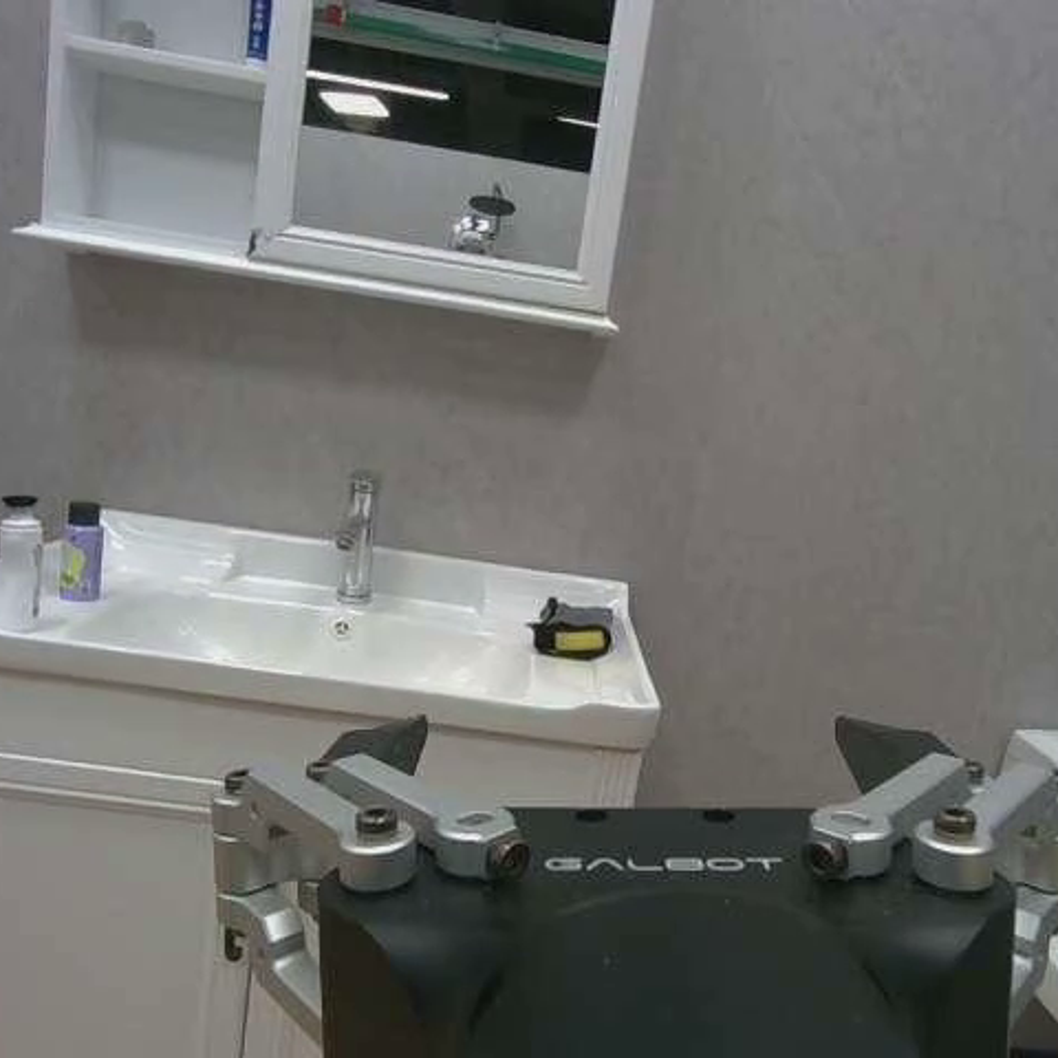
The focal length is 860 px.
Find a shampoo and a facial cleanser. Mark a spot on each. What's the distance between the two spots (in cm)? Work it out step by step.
Shampoo: pixel (84, 554), depth ≈ 106.0 cm
Facial cleanser: pixel (20, 558), depth ≈ 91.7 cm
Offset in the image plane ≈ 1.5 cm
Depth offset = 106.0 − 91.7 = 14.3 cm
Total distance = √(offset in the image plane² + depth offset²) = √(1.5² + 14.3²) = 14.4 cm
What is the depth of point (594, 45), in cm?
112.4
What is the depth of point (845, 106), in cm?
124.3
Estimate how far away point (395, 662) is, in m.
1.21
